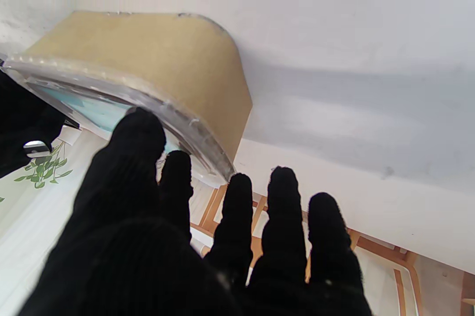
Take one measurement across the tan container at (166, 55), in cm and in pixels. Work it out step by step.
Real size: about 14.3 cm
Edge pixels: (48, 33), (249, 113)
Size in the image = sqrt((249 - 48)^2 + (113 - 33)^2) = 216 px
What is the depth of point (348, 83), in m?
0.128
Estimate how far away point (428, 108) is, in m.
0.120
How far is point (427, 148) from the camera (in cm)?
14.4
